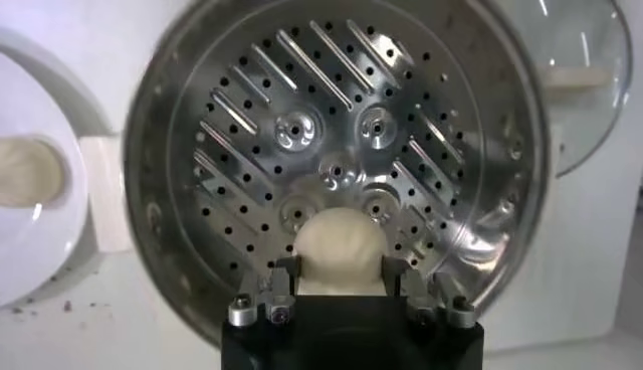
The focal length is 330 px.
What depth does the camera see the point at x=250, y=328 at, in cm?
14.0 centimeters
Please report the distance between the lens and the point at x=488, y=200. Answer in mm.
297 millimeters
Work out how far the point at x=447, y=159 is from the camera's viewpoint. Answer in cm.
30.3 centimeters
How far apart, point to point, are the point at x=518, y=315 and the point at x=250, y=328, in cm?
55.5 centimeters
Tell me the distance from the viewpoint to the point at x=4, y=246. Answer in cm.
38.2 centimeters
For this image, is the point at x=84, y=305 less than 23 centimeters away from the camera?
no
